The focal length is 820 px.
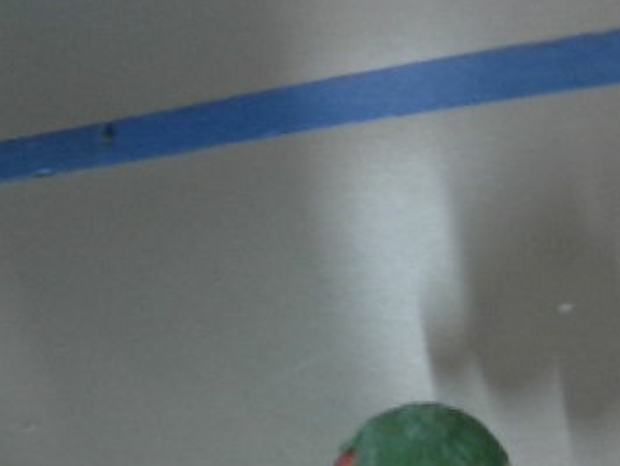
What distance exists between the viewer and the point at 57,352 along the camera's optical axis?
21.5 centimetres

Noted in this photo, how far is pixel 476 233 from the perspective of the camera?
166 millimetres

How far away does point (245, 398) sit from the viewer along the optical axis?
19.8cm

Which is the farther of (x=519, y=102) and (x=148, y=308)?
(x=148, y=308)

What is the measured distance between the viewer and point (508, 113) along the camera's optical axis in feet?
0.516

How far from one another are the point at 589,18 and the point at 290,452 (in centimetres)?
11.9

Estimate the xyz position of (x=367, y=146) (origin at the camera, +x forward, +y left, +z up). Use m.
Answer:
(0.169, -0.012, 0.018)

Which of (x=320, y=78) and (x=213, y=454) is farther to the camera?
(x=213, y=454)

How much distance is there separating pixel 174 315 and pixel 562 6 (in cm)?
11.2

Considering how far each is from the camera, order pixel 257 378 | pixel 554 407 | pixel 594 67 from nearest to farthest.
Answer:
pixel 594 67
pixel 554 407
pixel 257 378

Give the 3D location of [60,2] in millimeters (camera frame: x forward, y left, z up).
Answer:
(187, 56, 51)

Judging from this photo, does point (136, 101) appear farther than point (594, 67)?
Yes

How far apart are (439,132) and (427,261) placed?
0.027 m

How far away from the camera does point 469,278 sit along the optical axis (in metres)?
0.169

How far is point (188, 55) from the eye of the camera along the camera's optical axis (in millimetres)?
179

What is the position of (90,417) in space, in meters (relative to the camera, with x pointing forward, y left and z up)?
(0.217, 0.058, -0.049)

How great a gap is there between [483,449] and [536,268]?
41mm

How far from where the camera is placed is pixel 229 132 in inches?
7.09

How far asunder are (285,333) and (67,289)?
59mm

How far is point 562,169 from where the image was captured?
0.156m

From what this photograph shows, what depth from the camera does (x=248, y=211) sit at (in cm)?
18.4

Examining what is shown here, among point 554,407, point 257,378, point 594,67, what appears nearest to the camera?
point 594,67
